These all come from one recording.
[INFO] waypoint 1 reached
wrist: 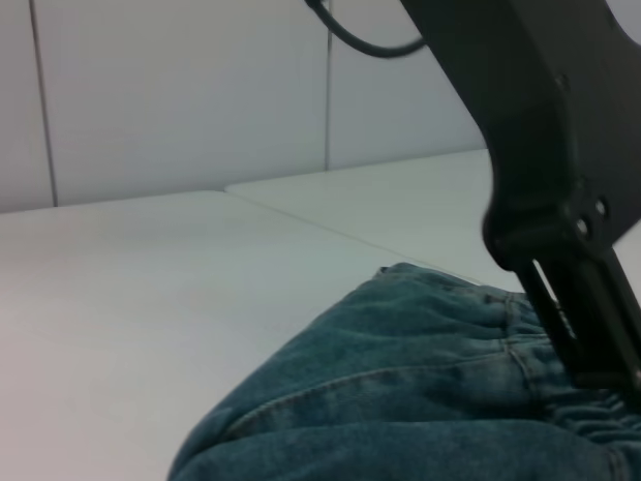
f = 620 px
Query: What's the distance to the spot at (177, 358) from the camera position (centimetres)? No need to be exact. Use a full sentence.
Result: Seen from the camera, the spot at (177, 358) lies at a depth of 38 centimetres.
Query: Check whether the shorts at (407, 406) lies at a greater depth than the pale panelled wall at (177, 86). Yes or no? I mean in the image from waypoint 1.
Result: no
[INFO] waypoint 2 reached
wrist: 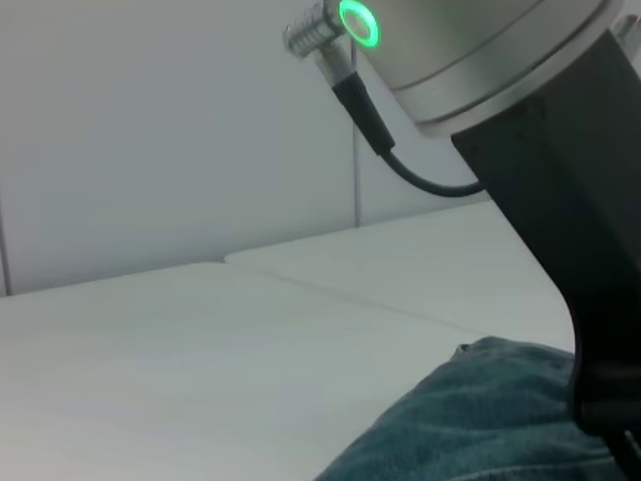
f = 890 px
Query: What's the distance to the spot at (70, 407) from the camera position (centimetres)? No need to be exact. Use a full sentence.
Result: The depth of the spot at (70, 407) is 50 centimetres.
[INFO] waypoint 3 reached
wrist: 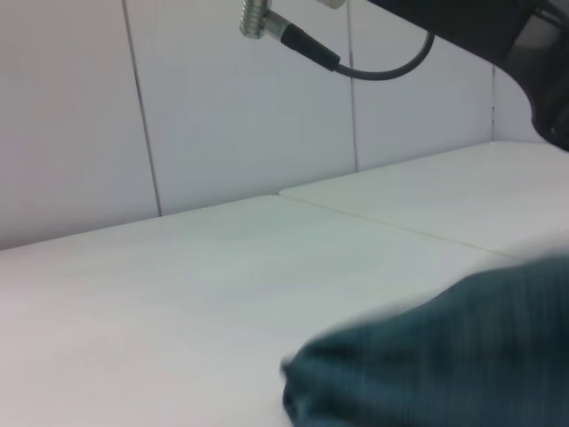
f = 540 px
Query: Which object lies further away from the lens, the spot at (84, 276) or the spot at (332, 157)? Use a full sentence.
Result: Comparing the spot at (84, 276) with the spot at (332, 157), the object at greater depth is the spot at (332, 157).
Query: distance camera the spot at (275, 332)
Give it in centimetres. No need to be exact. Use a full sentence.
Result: The range from the camera to the spot at (275, 332) is 44 centimetres.
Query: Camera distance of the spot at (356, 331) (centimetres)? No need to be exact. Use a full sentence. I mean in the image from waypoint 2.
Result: In camera coordinates, the spot at (356, 331) has a depth of 62 centimetres.
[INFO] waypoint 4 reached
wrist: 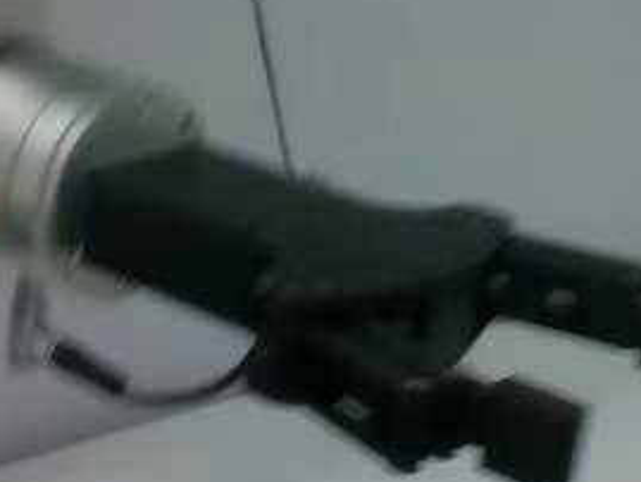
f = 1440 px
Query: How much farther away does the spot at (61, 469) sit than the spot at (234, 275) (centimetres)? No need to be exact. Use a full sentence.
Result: Along the viewing axis, the spot at (61, 469) lies beyond the spot at (234, 275) by 43 centimetres.
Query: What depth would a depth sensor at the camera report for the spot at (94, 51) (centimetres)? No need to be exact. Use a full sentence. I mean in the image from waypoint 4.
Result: The distance from the camera to the spot at (94, 51) is 82 centimetres.
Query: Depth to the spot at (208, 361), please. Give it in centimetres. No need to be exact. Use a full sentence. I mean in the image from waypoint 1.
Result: Along the camera's viewing axis, the spot at (208, 361) is 38 centimetres out.
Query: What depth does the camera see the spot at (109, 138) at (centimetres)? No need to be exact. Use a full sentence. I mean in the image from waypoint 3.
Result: Seen from the camera, the spot at (109, 138) lies at a depth of 79 centimetres.
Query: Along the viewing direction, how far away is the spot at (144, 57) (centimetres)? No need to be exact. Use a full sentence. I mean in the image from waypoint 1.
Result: The spot at (144, 57) lies at roughly 74 centimetres from the camera.
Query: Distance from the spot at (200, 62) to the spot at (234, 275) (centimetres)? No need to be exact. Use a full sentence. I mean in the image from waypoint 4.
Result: The actual distance between the spot at (234, 275) and the spot at (200, 62) is close to 49 centimetres.
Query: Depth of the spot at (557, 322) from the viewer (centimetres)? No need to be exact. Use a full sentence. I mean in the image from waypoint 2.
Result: The camera is separated from the spot at (557, 322) by 63 centimetres.
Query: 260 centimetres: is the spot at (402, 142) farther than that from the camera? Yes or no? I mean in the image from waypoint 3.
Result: no
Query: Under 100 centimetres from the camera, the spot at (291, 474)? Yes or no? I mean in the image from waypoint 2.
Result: yes
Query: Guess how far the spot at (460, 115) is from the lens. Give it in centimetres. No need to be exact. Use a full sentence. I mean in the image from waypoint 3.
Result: The distance from the camera to the spot at (460, 115) is 117 centimetres.
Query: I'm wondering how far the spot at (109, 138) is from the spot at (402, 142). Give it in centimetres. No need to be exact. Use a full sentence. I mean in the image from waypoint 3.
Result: In the real scene, the spot at (402, 142) and the spot at (109, 138) are separated by 58 centimetres, point to point.
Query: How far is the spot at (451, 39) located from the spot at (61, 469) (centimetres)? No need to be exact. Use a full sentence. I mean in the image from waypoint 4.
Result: The direct distance between the spot at (451, 39) and the spot at (61, 469) works out to 35 centimetres.
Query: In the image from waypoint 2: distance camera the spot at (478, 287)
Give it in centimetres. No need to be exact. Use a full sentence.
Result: In camera coordinates, the spot at (478, 287) has a depth of 73 centimetres.
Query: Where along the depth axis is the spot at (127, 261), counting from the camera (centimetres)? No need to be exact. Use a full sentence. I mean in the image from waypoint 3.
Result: The z-distance from the camera to the spot at (127, 261) is 65 centimetres.
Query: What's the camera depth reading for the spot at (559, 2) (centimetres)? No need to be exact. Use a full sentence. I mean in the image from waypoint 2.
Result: The z-distance from the camera to the spot at (559, 2) is 24 centimetres.
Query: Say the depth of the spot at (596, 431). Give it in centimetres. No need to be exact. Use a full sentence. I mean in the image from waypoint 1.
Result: The estimated depth of the spot at (596, 431) from the camera is 25 centimetres.
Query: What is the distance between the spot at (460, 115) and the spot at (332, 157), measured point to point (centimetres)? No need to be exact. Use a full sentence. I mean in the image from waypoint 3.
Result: The Euclidean distance from the spot at (460, 115) to the spot at (332, 157) measures 34 centimetres.
